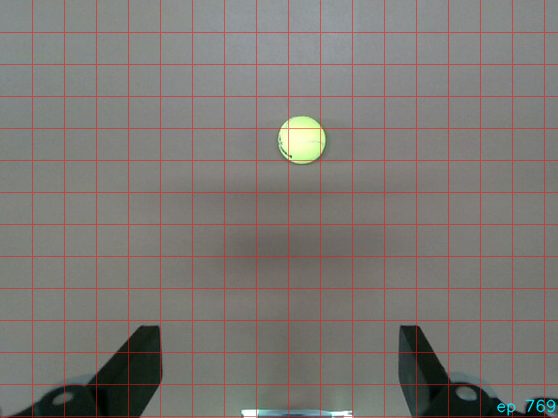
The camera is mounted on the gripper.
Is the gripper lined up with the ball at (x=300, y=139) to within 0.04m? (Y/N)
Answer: N
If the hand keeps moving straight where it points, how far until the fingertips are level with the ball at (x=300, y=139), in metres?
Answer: Approximately 0.379m
